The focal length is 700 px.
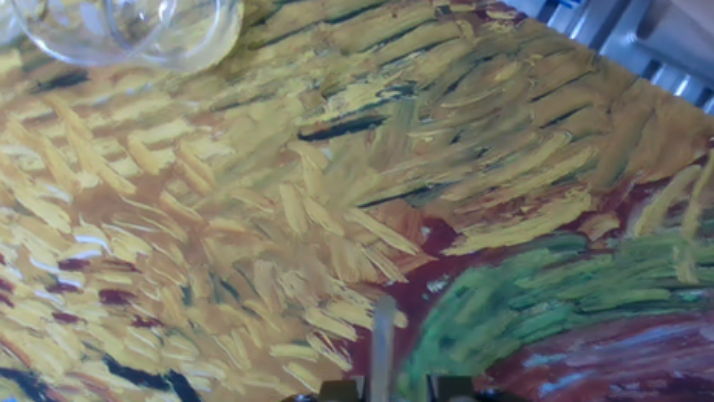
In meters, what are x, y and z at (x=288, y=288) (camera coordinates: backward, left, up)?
(-0.501, 0.049, -0.062)

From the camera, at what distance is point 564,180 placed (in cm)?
46.4

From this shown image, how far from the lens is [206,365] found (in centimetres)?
51.7

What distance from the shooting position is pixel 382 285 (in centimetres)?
49.1

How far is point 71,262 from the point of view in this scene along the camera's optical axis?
52.3 centimetres

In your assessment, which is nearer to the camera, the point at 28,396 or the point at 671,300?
the point at 671,300

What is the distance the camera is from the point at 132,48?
0.484 m

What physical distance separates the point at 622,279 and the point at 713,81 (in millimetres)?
143

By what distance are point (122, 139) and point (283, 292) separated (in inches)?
6.14

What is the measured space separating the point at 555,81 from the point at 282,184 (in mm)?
200

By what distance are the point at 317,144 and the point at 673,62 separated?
0.241 metres

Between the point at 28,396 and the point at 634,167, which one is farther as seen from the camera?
the point at 28,396

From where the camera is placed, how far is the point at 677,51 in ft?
1.422

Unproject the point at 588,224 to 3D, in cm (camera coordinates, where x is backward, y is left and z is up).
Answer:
(-46.5, -15.7, -1.6)

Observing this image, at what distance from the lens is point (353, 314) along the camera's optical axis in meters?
0.497

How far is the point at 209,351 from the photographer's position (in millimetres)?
515

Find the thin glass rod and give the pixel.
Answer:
(380,334)
